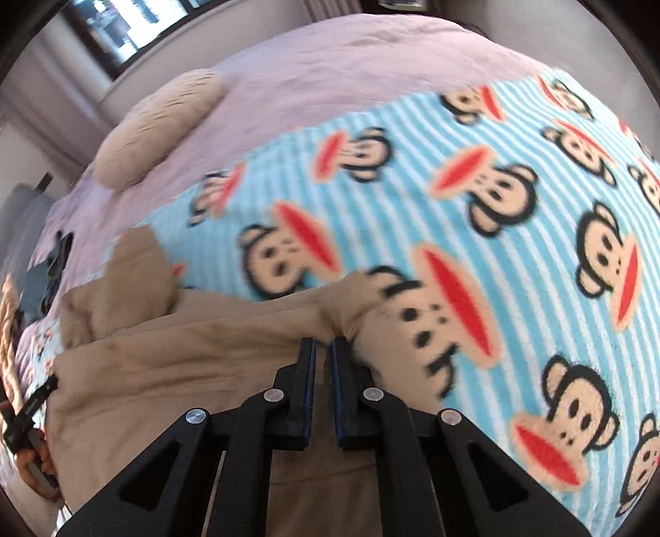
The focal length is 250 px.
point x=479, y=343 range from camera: 12.0 cm
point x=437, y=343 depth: 12.9 cm
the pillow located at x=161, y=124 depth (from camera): 33.1 cm
